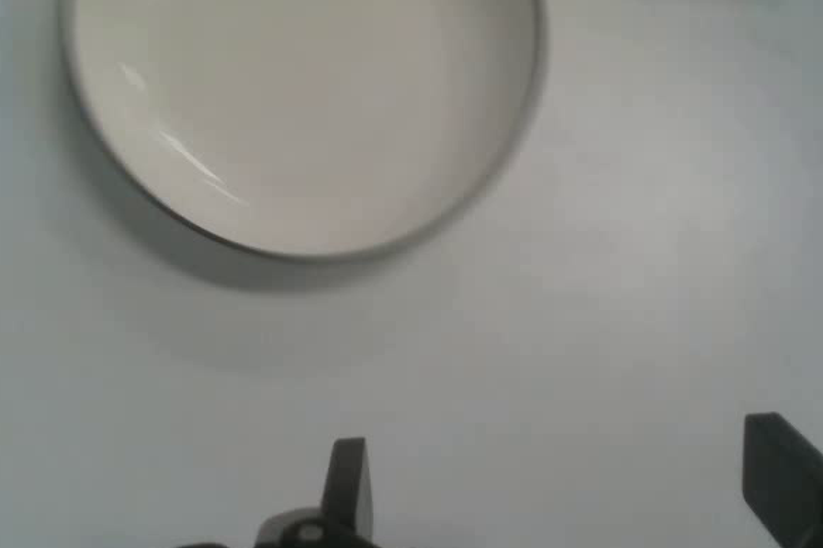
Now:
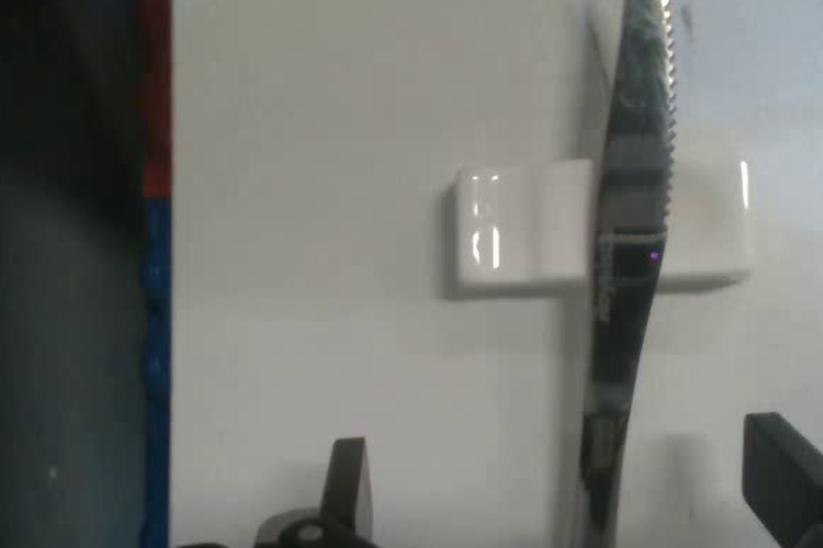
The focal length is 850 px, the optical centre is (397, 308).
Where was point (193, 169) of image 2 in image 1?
out of view
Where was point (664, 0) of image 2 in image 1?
out of view
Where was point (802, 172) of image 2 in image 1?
out of view
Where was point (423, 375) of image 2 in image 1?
out of view
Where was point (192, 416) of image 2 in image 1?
out of view
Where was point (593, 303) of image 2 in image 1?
out of view
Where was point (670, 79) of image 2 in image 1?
out of view
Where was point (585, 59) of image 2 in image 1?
out of view
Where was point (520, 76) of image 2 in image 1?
out of view
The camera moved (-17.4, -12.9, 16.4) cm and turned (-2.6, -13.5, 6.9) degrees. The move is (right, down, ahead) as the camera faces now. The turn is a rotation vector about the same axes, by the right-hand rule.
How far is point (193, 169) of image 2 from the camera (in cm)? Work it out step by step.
In image 1: out of view, so can't triangulate
Estimated depth: about 25.0 cm
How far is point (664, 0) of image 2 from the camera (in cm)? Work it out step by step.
In image 1: out of view, so can't triangulate
Estimated depth: about 22.9 cm
